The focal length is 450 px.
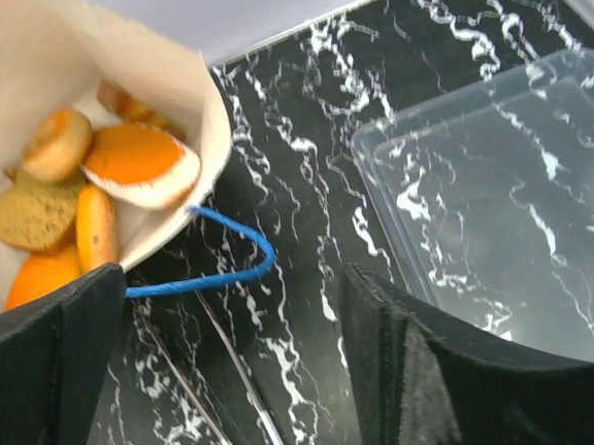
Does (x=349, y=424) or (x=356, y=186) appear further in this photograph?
(x=356, y=186)

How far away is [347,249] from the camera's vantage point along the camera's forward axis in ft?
1.433

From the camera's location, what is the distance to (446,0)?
54.5 centimetres

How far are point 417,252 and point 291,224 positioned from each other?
126mm

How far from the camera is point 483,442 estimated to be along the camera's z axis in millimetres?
66

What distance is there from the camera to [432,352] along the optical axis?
0.079 meters

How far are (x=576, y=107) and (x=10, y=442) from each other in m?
0.509

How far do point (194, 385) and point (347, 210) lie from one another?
22.4cm

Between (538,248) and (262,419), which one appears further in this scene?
(538,248)

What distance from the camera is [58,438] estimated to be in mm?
93

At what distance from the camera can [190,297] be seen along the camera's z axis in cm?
45.2

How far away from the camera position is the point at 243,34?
588 mm

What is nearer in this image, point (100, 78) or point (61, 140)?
point (61, 140)

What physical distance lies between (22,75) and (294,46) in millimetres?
320

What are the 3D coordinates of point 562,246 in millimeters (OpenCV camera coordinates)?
(221, 20, 394)

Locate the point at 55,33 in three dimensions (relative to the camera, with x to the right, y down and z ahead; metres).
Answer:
(-0.225, -0.176, 0.393)

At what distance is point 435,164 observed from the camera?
455 mm

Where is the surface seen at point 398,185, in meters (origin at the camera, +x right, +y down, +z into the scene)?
(0.099, -0.036, 0.454)

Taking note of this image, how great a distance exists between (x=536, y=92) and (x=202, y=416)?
445 mm

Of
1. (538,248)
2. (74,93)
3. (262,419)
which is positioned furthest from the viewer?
(74,93)

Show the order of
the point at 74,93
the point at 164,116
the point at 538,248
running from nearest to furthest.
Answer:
the point at 538,248, the point at 164,116, the point at 74,93

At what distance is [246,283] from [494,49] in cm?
36.2

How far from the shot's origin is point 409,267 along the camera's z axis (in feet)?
1.365
